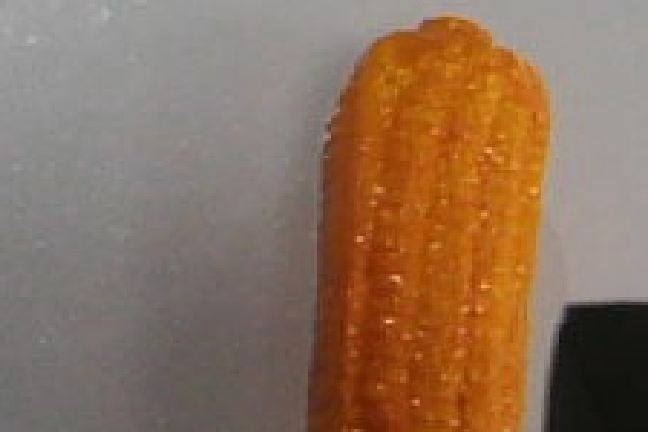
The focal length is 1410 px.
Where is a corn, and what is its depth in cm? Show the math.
Pixel: (436, 151)
Edge pixels: (312, 365), (522, 383)
Apparent size = √((522 − 312)² + (383 − 365)²) = 211 px
Actual size ≈ 4.0 cm
Depth = focal length × actual size / apparent size = 1410 × 4.0 / 211 = 26.7 cm
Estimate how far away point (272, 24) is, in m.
0.35
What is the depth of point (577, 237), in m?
0.32
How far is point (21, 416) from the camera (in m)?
0.30
